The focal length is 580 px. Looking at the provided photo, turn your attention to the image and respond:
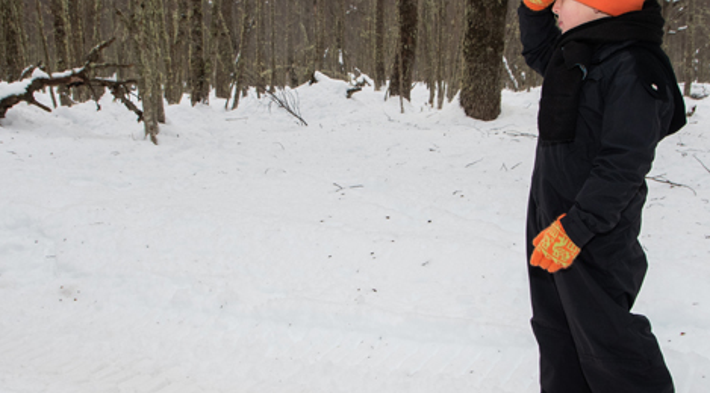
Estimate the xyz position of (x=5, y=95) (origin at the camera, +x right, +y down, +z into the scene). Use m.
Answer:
(-3.98, -1.14, 6.63)

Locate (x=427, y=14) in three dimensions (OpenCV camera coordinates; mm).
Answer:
(1871, -4690, 15117)

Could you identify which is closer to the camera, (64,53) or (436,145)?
(436,145)

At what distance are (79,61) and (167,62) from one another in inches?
56.2

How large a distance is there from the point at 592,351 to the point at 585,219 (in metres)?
0.45

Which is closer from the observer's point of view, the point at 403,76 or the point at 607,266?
the point at 607,266

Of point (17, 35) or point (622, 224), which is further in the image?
point (17, 35)

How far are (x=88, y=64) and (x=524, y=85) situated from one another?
14257mm

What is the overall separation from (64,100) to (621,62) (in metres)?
8.66

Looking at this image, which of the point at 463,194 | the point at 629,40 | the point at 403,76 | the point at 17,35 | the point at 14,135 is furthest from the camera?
the point at 403,76

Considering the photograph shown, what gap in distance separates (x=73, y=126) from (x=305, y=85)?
214 inches

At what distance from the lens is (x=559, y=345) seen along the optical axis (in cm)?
208

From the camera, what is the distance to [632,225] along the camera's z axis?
186 cm

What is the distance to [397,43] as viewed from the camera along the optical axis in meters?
10.7

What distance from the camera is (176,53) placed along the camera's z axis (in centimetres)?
1022

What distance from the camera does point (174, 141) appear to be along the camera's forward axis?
6912 millimetres

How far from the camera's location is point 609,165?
1.74 metres

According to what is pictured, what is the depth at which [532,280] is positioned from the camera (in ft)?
6.90

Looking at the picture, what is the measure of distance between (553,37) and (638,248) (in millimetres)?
834

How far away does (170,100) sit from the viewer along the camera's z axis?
10.3m

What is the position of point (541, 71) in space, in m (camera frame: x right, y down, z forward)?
(0.69, -0.46, 2.18)

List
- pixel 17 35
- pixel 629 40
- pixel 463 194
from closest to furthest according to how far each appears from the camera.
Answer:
pixel 629 40 → pixel 463 194 → pixel 17 35

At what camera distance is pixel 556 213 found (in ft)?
6.41
